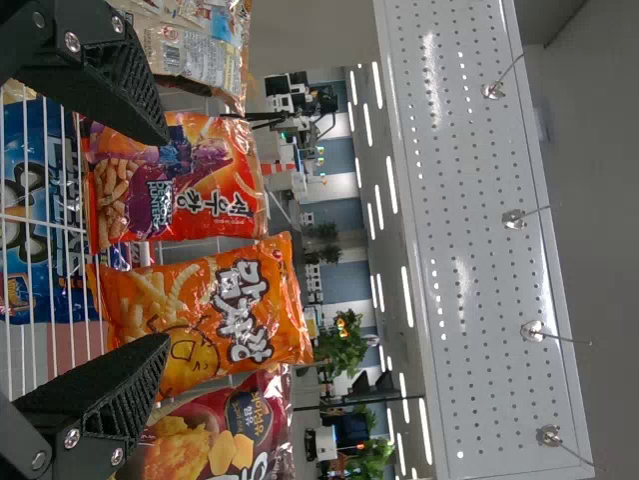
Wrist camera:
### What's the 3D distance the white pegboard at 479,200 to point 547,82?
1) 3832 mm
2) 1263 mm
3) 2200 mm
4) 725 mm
3

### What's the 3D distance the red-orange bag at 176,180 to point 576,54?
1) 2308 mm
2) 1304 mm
1

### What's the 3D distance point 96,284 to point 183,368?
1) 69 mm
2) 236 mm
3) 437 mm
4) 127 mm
4

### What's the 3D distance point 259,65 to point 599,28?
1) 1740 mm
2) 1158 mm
1

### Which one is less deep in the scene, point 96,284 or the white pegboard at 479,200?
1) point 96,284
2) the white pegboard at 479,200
1

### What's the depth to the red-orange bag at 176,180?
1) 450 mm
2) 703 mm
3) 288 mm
1

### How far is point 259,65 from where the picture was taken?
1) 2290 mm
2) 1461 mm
1

